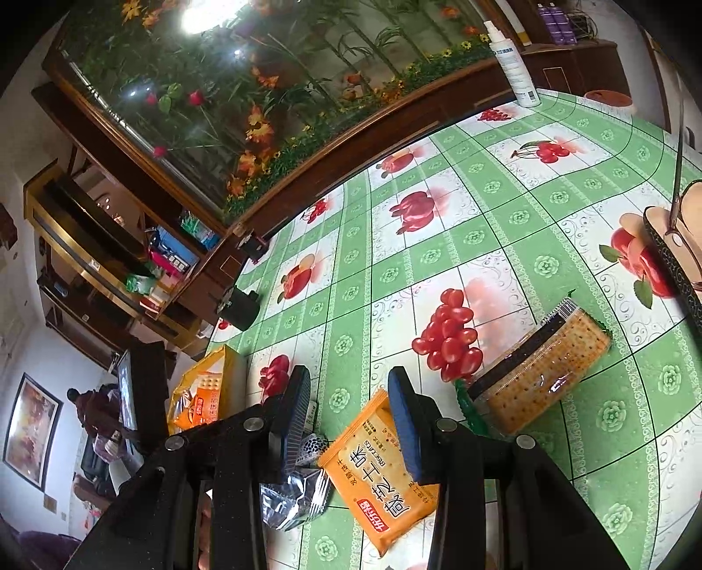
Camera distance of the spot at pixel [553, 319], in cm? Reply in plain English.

In this image, the depth of the spot at pixel [553, 319] is roughly 13.2 centimeters.

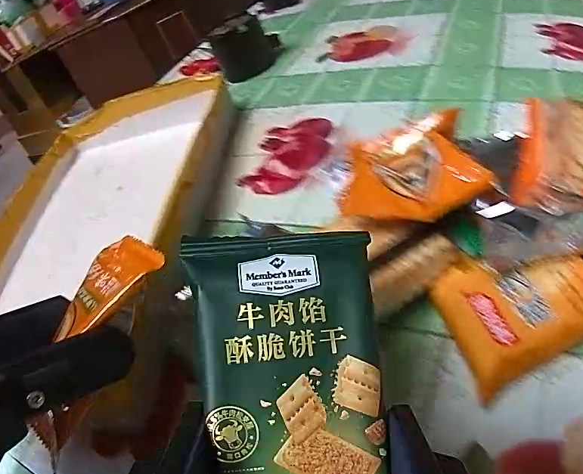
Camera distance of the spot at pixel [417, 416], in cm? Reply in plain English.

In this image, the depth of the spot at pixel [417, 416] is roughly 17.4 centimeters.

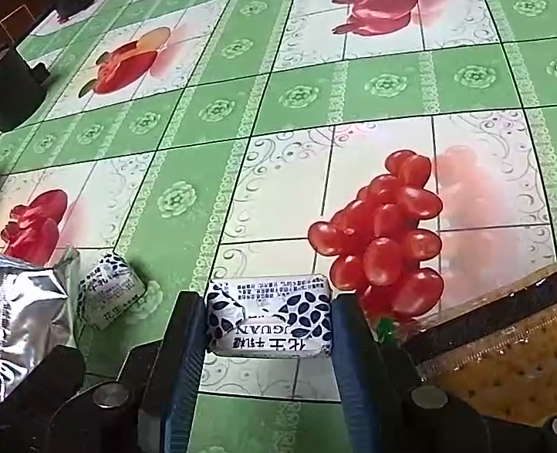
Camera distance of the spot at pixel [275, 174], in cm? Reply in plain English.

In this image, the depth of the spot at pixel [275, 174] is roughly 22.8 centimeters.

